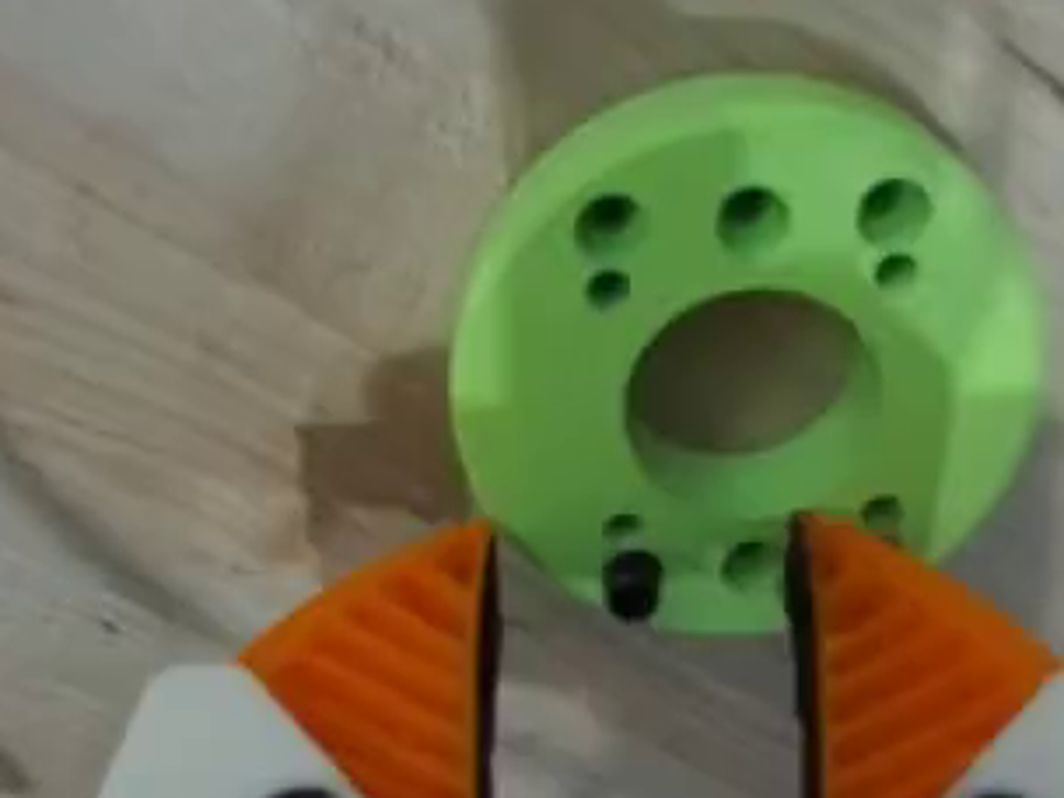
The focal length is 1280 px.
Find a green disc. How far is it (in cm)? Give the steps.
Location: (747, 183)
Edge pixels: (468, 466), (1010, 230)
Apparent size = √((1010 − 468)² + (466 − 230)²) = 591 px
Actual size ≈ 8.4 cm
Distance = focal length × actual size ÷ apparent size = 1280 × 8.4 ÷ 591 = 18.2 cm
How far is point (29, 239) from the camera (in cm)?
19.1
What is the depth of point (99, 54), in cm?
17.8
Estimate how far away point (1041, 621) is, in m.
0.235
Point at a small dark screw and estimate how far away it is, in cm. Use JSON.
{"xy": [628, 572], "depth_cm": 19.7}
